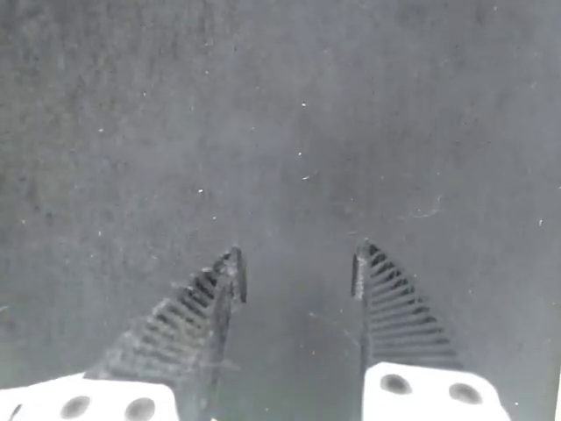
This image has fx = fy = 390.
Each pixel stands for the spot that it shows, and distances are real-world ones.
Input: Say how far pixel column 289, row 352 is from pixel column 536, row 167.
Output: Best guess: 160 millimeters.
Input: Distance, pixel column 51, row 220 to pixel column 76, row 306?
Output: Just about 40 millimeters.
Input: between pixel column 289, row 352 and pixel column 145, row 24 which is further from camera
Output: Farther: pixel column 289, row 352
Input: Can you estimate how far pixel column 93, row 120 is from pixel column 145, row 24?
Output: Somewhere around 46 millimeters.
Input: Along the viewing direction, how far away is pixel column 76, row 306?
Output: 179 millimeters or so.
